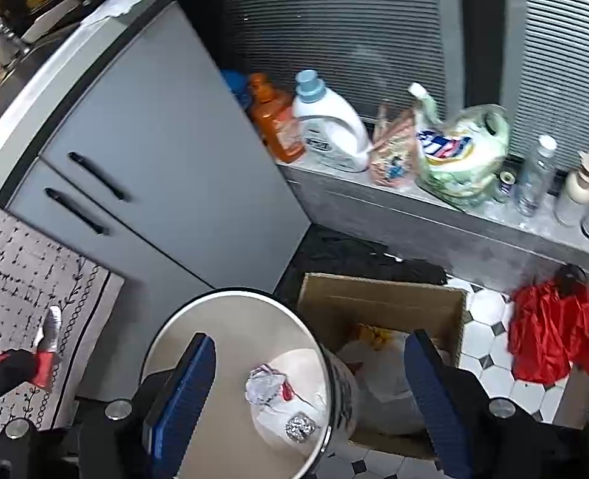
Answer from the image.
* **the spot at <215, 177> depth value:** 73.6 centimeters
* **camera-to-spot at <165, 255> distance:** 68.4 centimeters
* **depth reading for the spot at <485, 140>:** 54.6 centimeters
